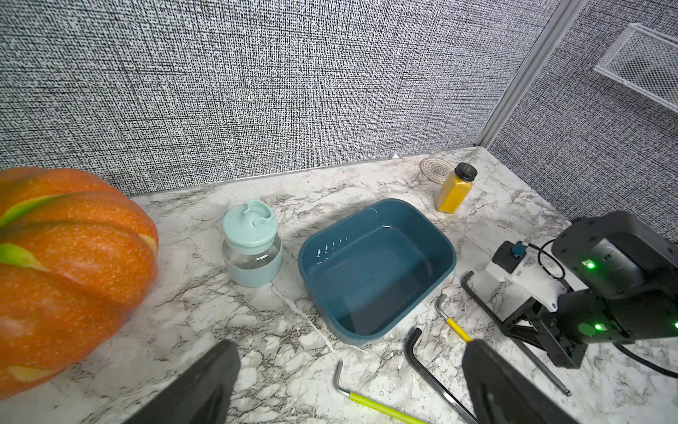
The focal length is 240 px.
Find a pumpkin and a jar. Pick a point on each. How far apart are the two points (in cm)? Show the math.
Pumpkin: pixel (78, 237), depth ~ 22.1 cm
Jar: pixel (253, 243), depth ~ 28.7 cm
Difference in the image plane ~ 13.8 cm
Depth difference = 28.7 - 22.1 = 6.6 cm
Straight-line distance = sqrt(difference in the image plane**2 + depth difference**2) = sqrt(13.8**2 + 6.6**2) = 15.3 cm
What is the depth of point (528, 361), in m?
0.37
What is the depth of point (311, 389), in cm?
28.9
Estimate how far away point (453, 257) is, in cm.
38.1
